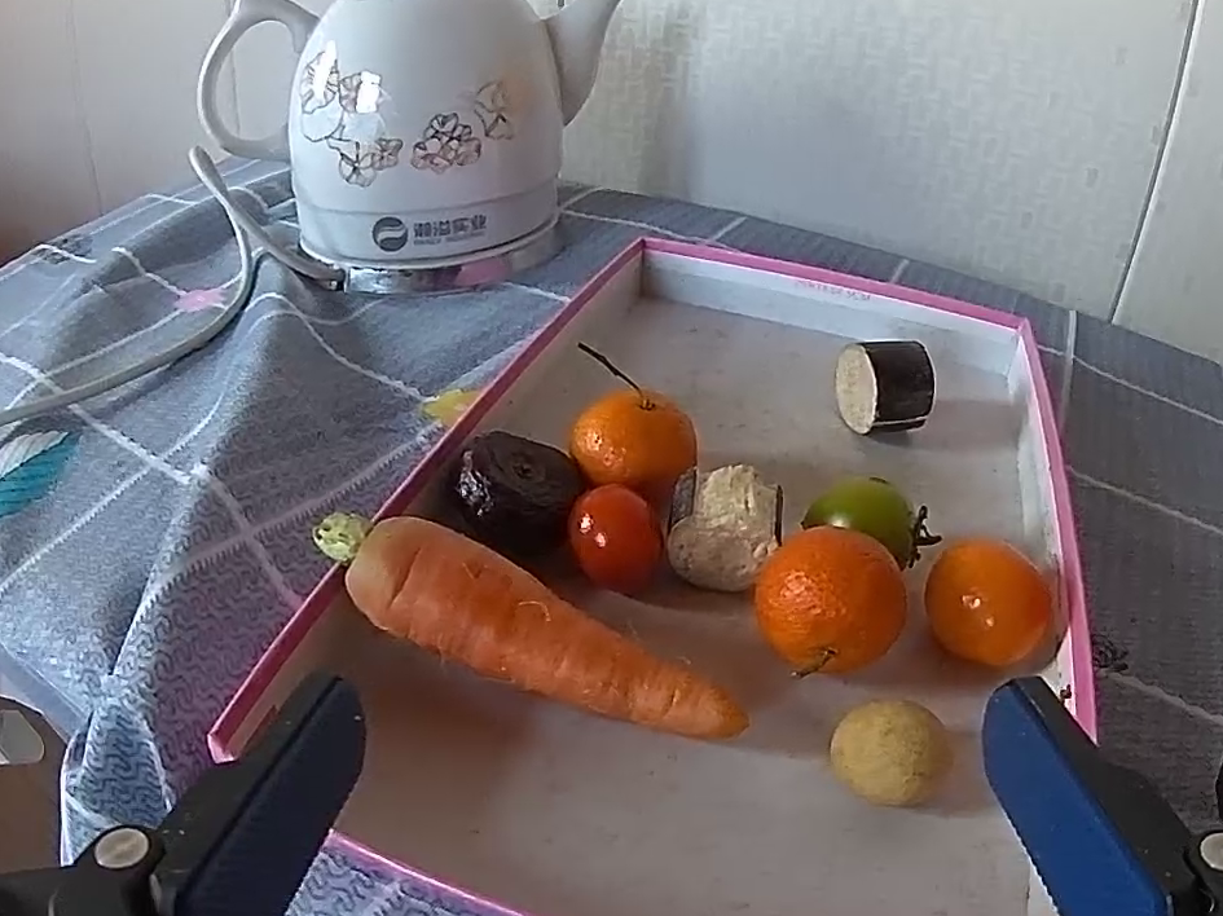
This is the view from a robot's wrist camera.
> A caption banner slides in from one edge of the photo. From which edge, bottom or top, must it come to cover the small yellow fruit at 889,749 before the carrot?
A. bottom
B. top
A
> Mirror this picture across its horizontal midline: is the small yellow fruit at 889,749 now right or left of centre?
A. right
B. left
A
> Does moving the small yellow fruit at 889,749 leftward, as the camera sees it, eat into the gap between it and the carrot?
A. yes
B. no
A
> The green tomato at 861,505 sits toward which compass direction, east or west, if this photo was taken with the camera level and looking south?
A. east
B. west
B
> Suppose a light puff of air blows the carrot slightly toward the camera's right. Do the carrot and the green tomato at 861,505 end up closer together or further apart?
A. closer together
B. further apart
A
